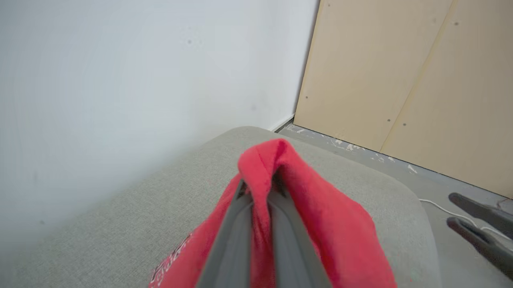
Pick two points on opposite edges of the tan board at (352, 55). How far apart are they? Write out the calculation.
True size ≈ 57.4 cm
Opposite edges: (312, 43), (416, 76)
Size in pixels = √((416 - 312)² + (76 - 43)²) = 109 px
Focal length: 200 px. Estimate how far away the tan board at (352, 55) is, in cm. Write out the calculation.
Depth = focal length · true size / size in pixels = 200 · 57.4 / 109 = 105.3 cm
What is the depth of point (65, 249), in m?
0.23
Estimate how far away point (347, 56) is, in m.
1.06
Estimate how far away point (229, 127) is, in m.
0.81
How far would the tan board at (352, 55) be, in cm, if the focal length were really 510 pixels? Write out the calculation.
Depth = focal length · true size / size in pixels = 510 · 57.4 / 109 = 268.6 cm
